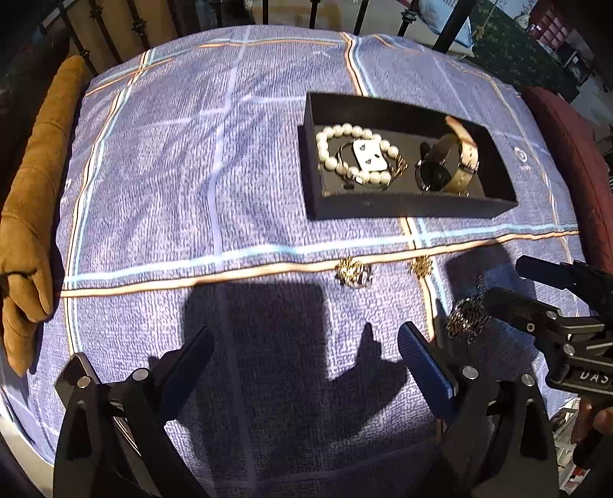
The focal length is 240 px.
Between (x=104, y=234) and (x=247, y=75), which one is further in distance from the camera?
(x=247, y=75)

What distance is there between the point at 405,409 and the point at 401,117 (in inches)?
9.72

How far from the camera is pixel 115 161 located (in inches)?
6.41

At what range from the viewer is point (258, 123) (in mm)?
182

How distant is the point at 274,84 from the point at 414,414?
1.063 feet

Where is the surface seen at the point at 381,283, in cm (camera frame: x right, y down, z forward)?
(5.5, 1.9, 16.5)

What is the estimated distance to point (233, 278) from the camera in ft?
0.50

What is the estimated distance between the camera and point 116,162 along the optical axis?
0.16m

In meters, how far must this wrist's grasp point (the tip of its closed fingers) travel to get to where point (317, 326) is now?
0.02

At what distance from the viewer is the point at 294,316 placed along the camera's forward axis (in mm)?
150

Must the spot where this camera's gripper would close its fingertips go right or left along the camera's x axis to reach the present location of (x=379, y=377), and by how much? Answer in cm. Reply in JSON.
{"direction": "right", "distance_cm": 5.2}

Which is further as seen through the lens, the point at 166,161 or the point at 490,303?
the point at 166,161

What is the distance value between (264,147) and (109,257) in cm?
16.0

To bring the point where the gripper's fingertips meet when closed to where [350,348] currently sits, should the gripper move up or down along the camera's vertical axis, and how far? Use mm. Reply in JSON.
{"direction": "down", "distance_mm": 26}

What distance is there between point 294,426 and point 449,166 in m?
0.27

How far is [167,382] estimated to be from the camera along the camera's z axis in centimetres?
6.4

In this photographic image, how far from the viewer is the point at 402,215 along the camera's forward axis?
17.4 centimetres

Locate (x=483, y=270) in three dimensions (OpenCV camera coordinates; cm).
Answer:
(16.6, 1.2, 17.5)

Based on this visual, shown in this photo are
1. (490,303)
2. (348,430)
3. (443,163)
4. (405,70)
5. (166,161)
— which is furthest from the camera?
(405,70)

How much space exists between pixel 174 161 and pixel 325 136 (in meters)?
0.13

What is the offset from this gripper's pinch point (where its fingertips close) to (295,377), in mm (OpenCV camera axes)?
(-7, 43, 9)

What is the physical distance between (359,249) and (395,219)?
0.04m

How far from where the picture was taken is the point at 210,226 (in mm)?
159

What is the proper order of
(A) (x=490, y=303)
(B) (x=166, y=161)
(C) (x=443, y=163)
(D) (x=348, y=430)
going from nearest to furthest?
(A) (x=490, y=303) < (D) (x=348, y=430) < (B) (x=166, y=161) < (C) (x=443, y=163)

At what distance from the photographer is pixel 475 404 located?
0.05m

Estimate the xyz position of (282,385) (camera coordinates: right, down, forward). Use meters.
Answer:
(-0.015, 0.083, 0.137)

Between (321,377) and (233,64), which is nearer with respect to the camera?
(321,377)
